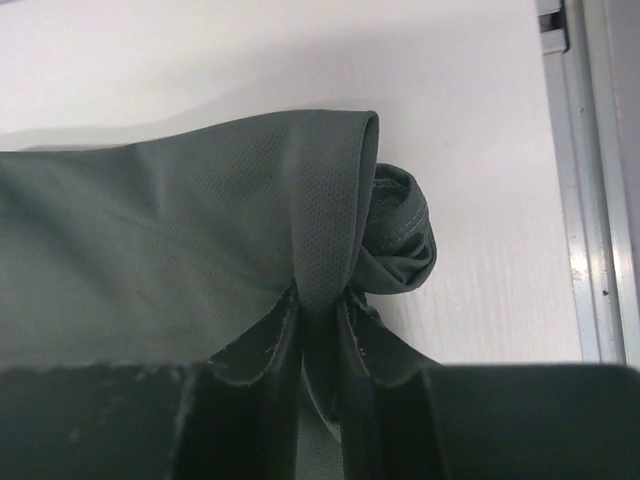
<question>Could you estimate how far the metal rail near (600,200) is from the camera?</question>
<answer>The depth is 0.209 m.</answer>
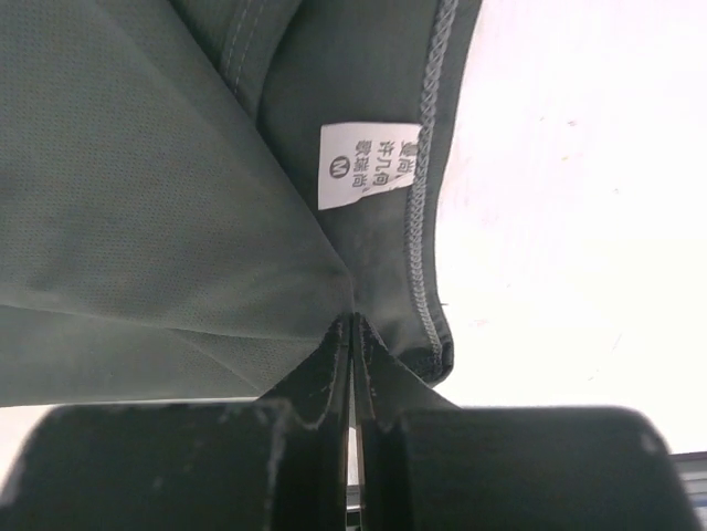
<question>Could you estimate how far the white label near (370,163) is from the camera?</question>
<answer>The depth is 0.114 m.</answer>
